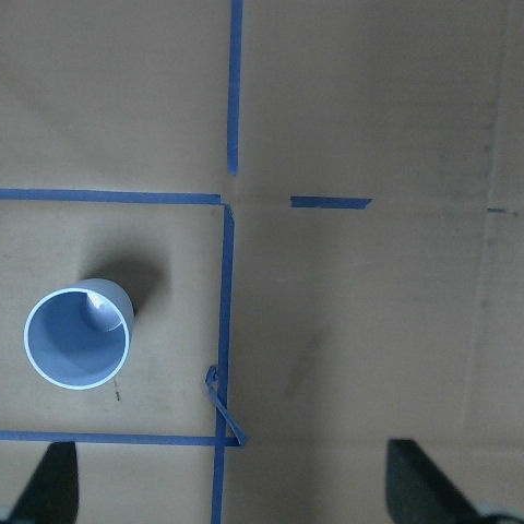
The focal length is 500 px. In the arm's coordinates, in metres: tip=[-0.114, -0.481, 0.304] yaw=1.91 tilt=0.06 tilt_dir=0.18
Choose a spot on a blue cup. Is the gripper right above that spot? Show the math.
Blue cup: pixel (79, 326)
Where the gripper would land: (211, 271)
Error right in the image ≈ -0.125 m
Error up in the image ≈ -0.049 m
Image right, in the arm's axes = (cos(yaw), sin(yaw)) = (cos(1.91), sin(1.91)) = (-0.333, 0.943)
Image up, in the arm's axes = (-sin(yaw), cos(yaw)) = (-0.943, -0.333)
Move = error right · image right + error up · image up = -0.125 · (-0.333, 0.943) + (-0.049) · (-0.943, -0.333) = (0.088, -0.102) m
Target = tip + move = (-0.114, -0.481) + (0.088, -0.102) = (-0.026, -0.583) m
Length of the move = √(0.088² + (-0.102)²) = 0.135 m
Lined up (within 0.02 m)? 0.135 ≥ 0.02, so no
